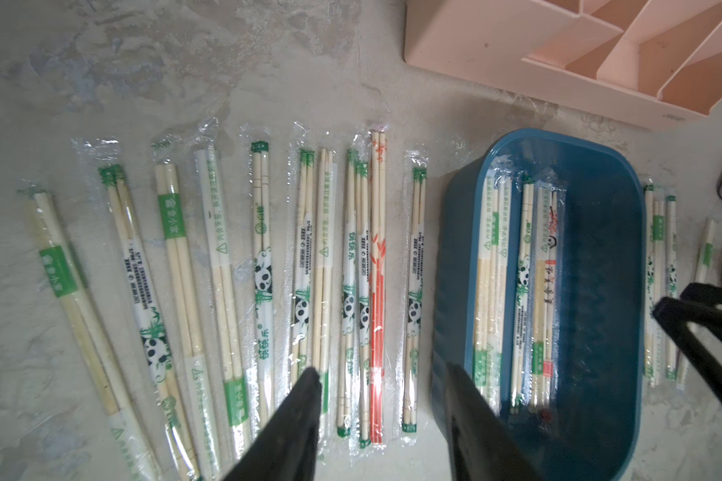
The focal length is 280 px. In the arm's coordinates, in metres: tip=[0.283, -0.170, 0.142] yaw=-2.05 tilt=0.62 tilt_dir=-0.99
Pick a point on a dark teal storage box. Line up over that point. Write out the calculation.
Dark teal storage box: at (585, 448)
Where the gripper would land: (334, 305)
Gap right in the image ≈ 0.201 m
Gap up in the image ≈ -0.116 m
Image right, in the arm's axes = (cos(yaw), sin(yaw)) = (cos(-2.05), sin(-2.05)) = (-0.461, -0.887)
Image up, in the arm's axes = (-sin(yaw), cos(yaw)) = (0.887, -0.461)
Move = gap right × image right + gap up × image up = 0.201 × (-0.461, -0.887) + (-0.116) × (0.887, -0.461) = (-0.196, -0.125) m
Target = tip + move = (0.283, -0.170) + (-0.196, -0.125) = (0.087, -0.295) m
Length of the move = √((-0.196)² + (-0.125)²) = 0.232 m
Already lined up (within 0.02 m)? 0.232 ≥ 0.02, so no
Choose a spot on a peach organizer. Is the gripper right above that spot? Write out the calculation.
Peach organizer: at (638, 51)
Where the gripper would land: (334, 305)
Gap right in the image ≈ 0.285 m
Gap up in the image ≈ 0.216 m
Image right, in the arm's axes = (cos(yaw), sin(yaw)) = (cos(-2.05), sin(-2.05)) = (-0.461, -0.887)
Image up, in the arm's axes = (-sin(yaw), cos(yaw)) = (0.887, -0.461)
Move = gap right × image right + gap up × image up = 0.285 × (-0.461, -0.887) + 0.216 × (0.887, -0.461) = (0.060, -0.352) m
Target = tip + move = (0.283, -0.170) + (0.060, -0.352) = (0.343, -0.522) m
Length of the move = √(0.060² + (-0.352)²) = 0.357 m
Lined up (within 0.02 m)? 0.357 ≥ 0.02, so no
